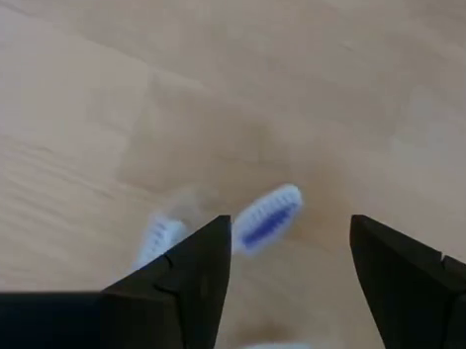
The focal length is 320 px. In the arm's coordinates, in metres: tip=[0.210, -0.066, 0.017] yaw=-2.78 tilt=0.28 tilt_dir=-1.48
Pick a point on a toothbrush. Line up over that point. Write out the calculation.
Toothbrush: pixel (267, 220)
Going straight down, the gripper lands at: (281, 213)
Error right in the image ≈ -0.006 m
Error up in the image ≈ -0.002 m
Image right, in the arm's axes = (cos(yaw), sin(yaw)) = (cos(-2.78), sin(-2.78)) = (-0.935, -0.354)
Image up, in the arm's axes = (-sin(yaw), cos(yaw)) = (0.354, -0.935)
Move = error right · image right + error up · image up = -0.006 · (-0.935, -0.354) + (-0.002) · (0.354, -0.935) = (0.005, 0.004) m
Target = tip + move = (0.210, -0.066) + (0.005, 0.004) = (0.215, -0.062) m
Distance to move = √(0.005² + 0.004²) = 0.006 m
Lined up already (within 0.02 m)? 0.006 < 0.02, so yes
